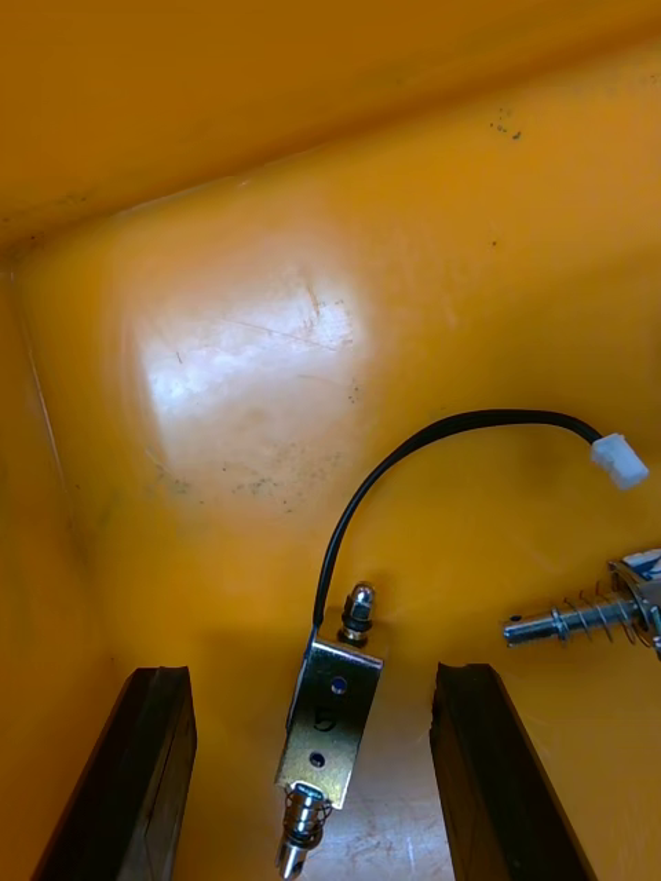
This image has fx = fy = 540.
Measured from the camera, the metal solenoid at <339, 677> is 99 mm away.
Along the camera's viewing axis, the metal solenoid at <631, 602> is 93 mm out.
